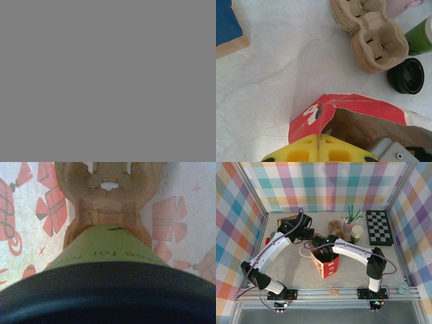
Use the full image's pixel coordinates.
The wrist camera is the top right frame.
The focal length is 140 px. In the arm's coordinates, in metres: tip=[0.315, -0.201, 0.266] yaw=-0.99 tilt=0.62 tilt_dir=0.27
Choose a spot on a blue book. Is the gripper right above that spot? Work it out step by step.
Blue book: pixel (217, 25)
Spot straight below the gripper: (295, 117)
Gap right in the picture ≈ -0.154 m
Gap up in the picture ≈ 0.181 m
Picture right, in the arm's axes = (cos(yaw), sin(yaw)) = (cos(-0.99), sin(-0.99)) = (0.549, -0.836)
Picture up, in the arm's axes = (-sin(yaw), cos(yaw)) = (0.836, 0.549)
Move = gap right × picture right + gap up × picture up = -0.154 × (0.549, -0.836) + 0.181 × (0.836, 0.549) = (0.067, 0.228) m
Target = tip + move = (0.315, -0.201) + (0.067, 0.228) = (0.382, 0.027) m
Distance to move = √(0.067² + 0.228²) = 0.238 m
Lined up (within 0.02 m)? 0.238 ≥ 0.02, so no
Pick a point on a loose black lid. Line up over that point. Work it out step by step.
Loose black lid: pixel (405, 76)
Spot straight below the gripper: (295, 117)
Gap right in the picture ≈ 0.278 m
Gap up in the picture ≈ 0.099 m
Picture right, in the arm's axes = (cos(yaw), sin(yaw)) = (cos(-0.99), sin(-0.99)) = (0.549, -0.836)
Picture up, in the arm's axes = (-sin(yaw), cos(yaw)) = (0.836, 0.549)
Move = gap right × picture right + gap up × picture up = 0.278 × (0.549, -0.836) + 0.099 × (0.836, 0.549) = (0.235, -0.178) m
Target = tip + move = (0.315, -0.201) + (0.235, -0.178) = (0.550, -0.379) m
Distance to move = √(0.235² + (-0.178)²) = 0.295 m
Lined up already (within 0.02 m)? 0.295 ≥ 0.02, so no
